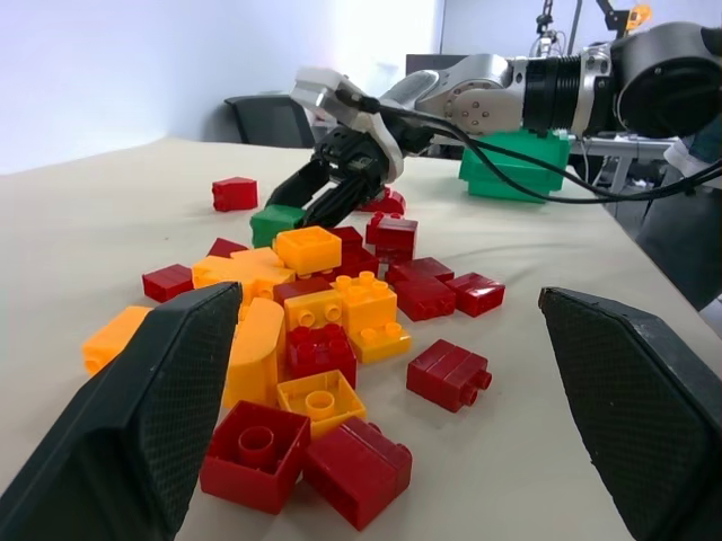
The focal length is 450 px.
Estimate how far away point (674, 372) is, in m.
0.064
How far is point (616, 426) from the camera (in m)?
0.074
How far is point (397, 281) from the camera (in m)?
0.327
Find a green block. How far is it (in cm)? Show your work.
Position in the image: (274, 220)
Opposite edges: (251, 238), (292, 207)
Span in the image = √((292 − 251)² + (238 − 207)²) = 51 px
True span ≈ 4.3 cm
Depth = focal length × true span / span in the image = 450 × 4.3 / 51 = 37.9 cm
